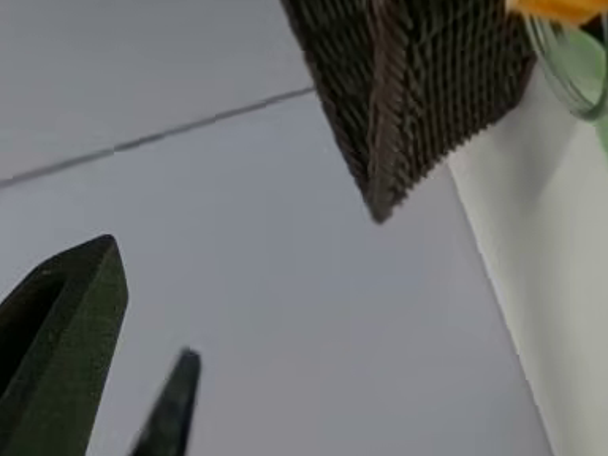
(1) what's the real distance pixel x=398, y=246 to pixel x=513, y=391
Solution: 15.6 cm
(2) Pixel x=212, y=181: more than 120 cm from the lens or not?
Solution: No
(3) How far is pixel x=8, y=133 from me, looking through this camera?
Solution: 81.6 cm
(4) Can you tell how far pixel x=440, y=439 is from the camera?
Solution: 82.3 cm
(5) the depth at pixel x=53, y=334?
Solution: 10.4 cm
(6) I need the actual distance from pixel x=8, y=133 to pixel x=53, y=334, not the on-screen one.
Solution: 74.3 cm
